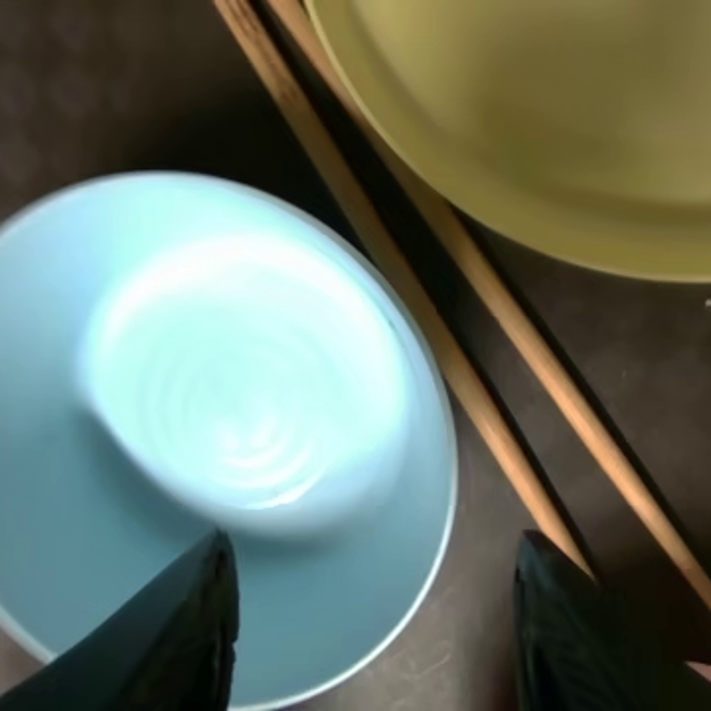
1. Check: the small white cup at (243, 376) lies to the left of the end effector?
yes
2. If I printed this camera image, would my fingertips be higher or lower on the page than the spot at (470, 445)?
lower
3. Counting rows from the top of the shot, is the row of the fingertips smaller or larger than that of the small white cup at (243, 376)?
larger
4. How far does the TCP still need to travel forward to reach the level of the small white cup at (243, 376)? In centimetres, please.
8.7
